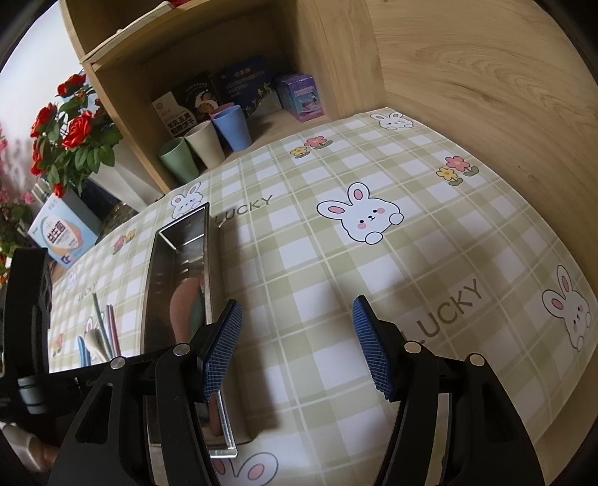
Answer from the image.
[request] Which one is closer to the lens, the checked bunny tablecloth at (374, 284) or the wooden shelf at (336, 56), in this image?
a: the checked bunny tablecloth
b: the wooden shelf
[reply] a: the checked bunny tablecloth
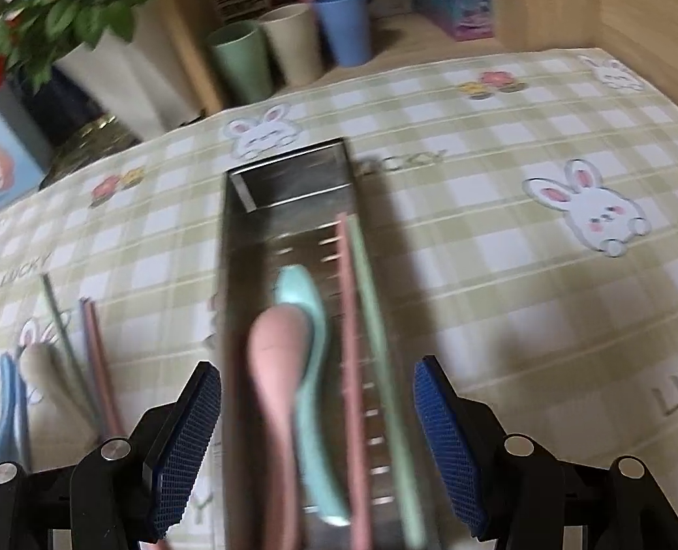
[request] Which one is closer to the lens, the metal tray at (284, 180) or the pink spoon at (278, 395), in this image?
a: the pink spoon
b: the metal tray
[reply] a: the pink spoon
